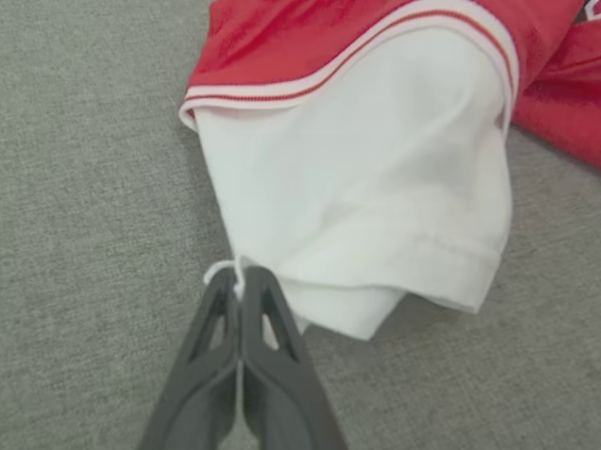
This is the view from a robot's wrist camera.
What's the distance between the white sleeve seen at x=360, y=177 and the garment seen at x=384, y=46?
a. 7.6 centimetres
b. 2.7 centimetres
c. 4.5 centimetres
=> c
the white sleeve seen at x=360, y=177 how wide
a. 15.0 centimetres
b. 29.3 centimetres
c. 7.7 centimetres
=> c
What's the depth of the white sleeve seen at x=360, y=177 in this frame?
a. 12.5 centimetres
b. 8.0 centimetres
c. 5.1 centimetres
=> a
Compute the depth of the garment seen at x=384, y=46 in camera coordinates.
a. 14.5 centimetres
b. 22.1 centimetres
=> a
